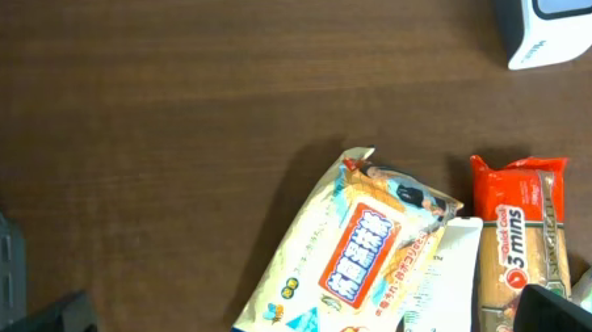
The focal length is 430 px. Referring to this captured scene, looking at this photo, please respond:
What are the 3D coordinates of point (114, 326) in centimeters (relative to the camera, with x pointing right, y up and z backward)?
(-16.5, -14.7, -39.5)

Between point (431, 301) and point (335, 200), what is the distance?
12.0 centimetres

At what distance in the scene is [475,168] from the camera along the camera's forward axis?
40.9 cm

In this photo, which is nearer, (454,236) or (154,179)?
(454,236)

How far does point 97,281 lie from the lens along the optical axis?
1.322ft

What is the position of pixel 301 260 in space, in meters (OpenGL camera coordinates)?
(0.005, -0.084, -0.381)

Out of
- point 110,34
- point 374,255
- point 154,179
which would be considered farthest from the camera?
point 110,34

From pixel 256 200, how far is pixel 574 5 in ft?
1.193

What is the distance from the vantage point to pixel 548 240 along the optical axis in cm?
38.0

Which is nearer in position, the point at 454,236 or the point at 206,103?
the point at 454,236

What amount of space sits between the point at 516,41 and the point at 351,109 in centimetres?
18.4

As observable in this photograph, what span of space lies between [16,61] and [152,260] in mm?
258

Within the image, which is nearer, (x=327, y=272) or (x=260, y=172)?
(x=327, y=272)

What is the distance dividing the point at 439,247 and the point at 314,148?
0.153 metres

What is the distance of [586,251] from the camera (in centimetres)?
41.5

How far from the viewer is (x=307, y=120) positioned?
44.2 centimetres

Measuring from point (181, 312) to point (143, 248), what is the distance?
71 mm

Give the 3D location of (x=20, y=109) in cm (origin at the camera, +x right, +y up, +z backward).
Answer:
(-28.1, 5.8, -43.9)

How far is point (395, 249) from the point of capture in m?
0.360

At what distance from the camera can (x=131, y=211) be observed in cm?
41.8

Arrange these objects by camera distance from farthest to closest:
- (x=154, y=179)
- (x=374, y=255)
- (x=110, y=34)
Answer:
(x=110, y=34)
(x=154, y=179)
(x=374, y=255)

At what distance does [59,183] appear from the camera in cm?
42.3

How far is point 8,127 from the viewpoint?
435 mm
